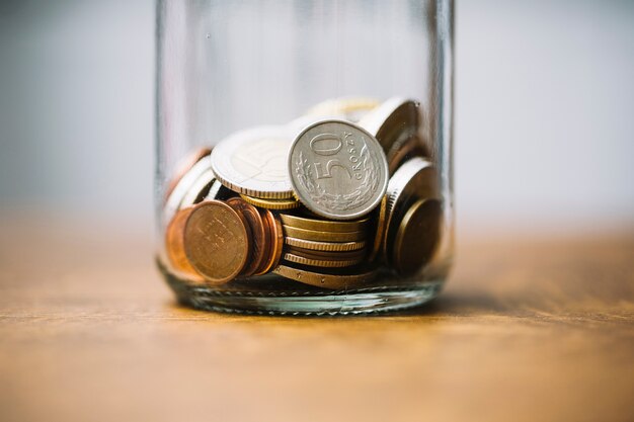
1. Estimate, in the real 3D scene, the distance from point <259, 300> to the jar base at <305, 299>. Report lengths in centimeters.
The jar base at <305, 299> lies at a distance from point <259, 300> of about 1.0 centimetres.
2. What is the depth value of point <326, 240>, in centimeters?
The range from the camera to point <326, 240> is 25.4 centimetres.
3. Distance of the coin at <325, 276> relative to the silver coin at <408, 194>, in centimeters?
Measured in 3D, the distance from the silver coin at <408, 194> to the coin at <325, 276> is 2.7 centimetres.
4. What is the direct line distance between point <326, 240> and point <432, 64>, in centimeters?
A straight line from point <326, 240> to point <432, 64> would be 6.2 centimetres long.
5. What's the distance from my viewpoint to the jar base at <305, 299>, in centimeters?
The jar base at <305, 299> appears at a camera distance of 26.2 centimetres.
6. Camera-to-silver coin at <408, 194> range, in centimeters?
The camera is separated from the silver coin at <408, 194> by 26.9 centimetres.
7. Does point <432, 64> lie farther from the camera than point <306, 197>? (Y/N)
Y
